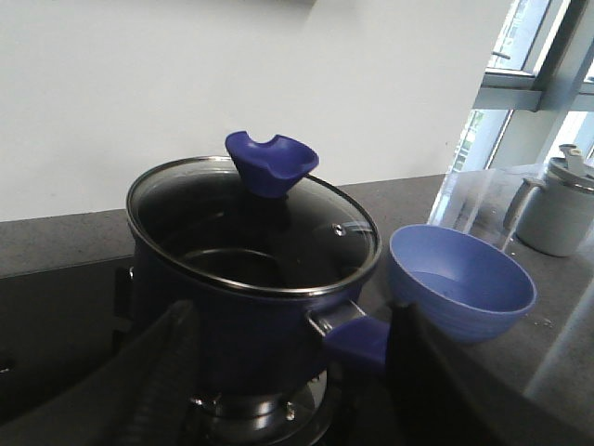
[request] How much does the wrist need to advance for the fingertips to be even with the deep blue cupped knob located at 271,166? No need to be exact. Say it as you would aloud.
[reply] Seventeen centimetres.
